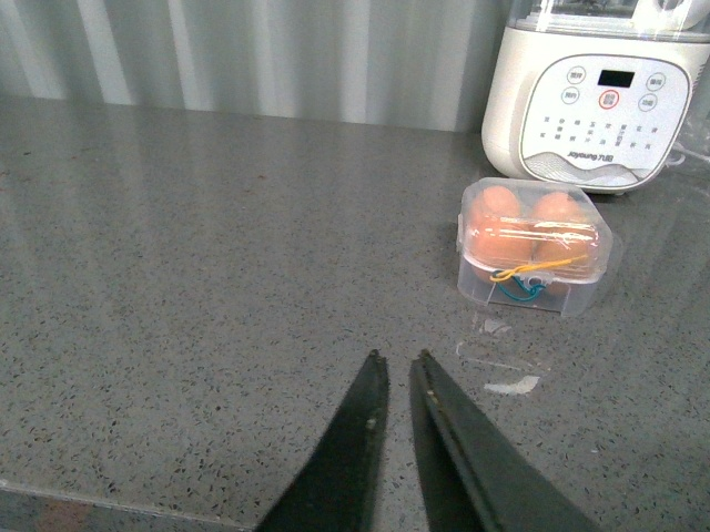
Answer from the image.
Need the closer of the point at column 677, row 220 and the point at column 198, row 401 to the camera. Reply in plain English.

The point at column 198, row 401 is nearer.

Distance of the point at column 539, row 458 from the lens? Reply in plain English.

Close to 218 mm.

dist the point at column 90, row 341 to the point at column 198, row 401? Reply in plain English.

Approximately 91 mm.

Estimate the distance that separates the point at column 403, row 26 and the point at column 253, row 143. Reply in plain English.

It's about 297 mm.

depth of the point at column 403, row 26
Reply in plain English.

Maybe 678 mm.

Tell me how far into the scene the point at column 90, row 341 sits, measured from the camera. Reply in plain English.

Maybe 273 mm.

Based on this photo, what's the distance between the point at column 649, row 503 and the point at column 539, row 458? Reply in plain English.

That's roughly 48 mm.

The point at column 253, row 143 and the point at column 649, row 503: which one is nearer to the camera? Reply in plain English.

It looks like the point at column 649, row 503 is nearer.

